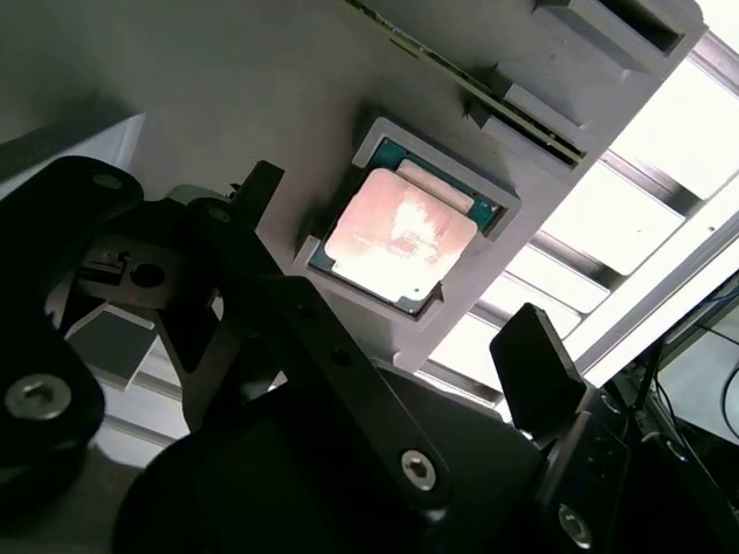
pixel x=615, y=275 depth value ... 194 millimeters
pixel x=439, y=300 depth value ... 177 millimeters
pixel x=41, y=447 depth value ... 50 millimeters
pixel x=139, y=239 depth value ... 88 millimeters
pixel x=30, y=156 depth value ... 112 millimeters
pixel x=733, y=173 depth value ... 169 millimeters
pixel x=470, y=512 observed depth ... 67 millimeters
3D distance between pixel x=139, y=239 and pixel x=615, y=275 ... 182 millimeters
